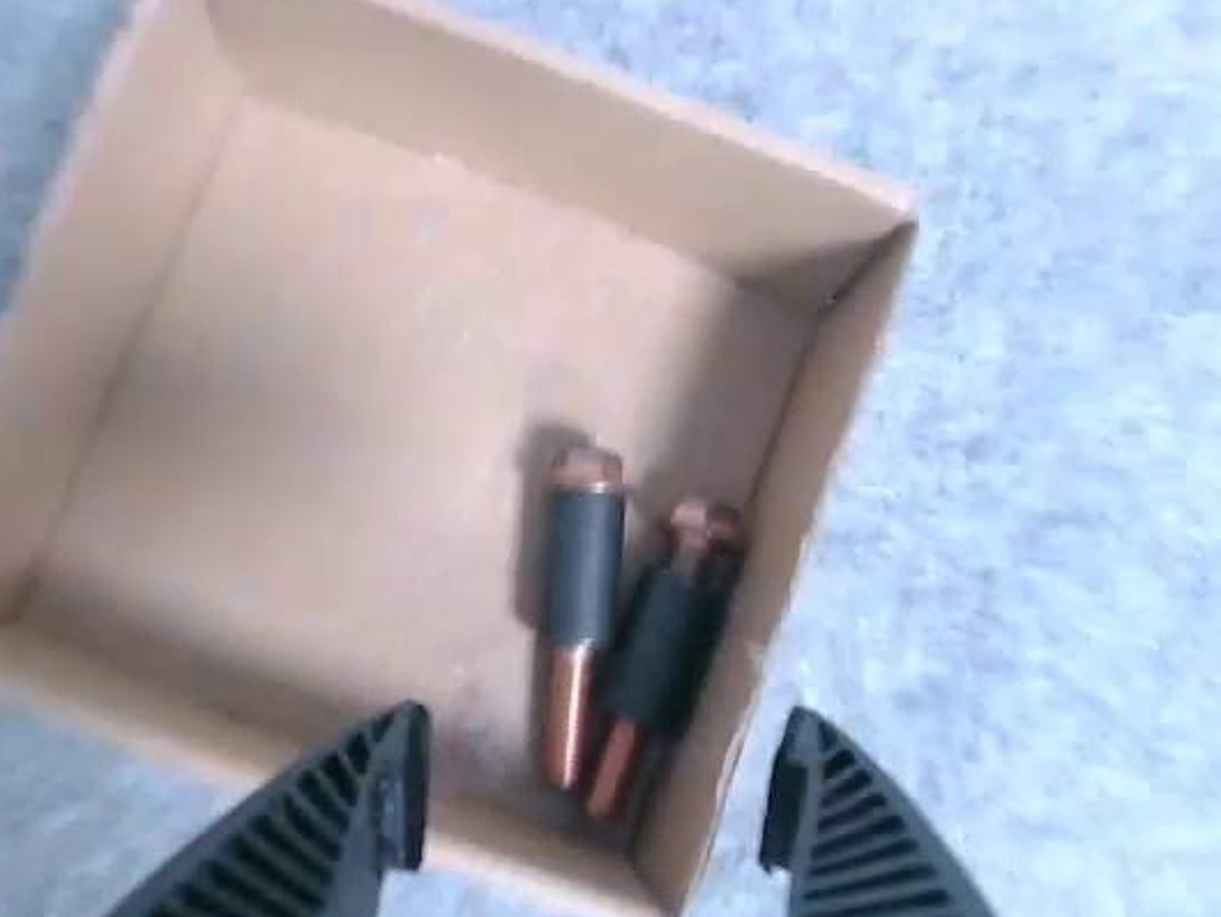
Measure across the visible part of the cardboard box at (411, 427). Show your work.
Real size ≈ 15.3 cm
Opposite edges: (20, 281), (795, 570)
Size in pixels = √((795 − 20)² + (570 − 281)²) = 827 px
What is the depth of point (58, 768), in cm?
23.0
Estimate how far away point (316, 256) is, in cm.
23.9
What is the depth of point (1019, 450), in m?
0.242
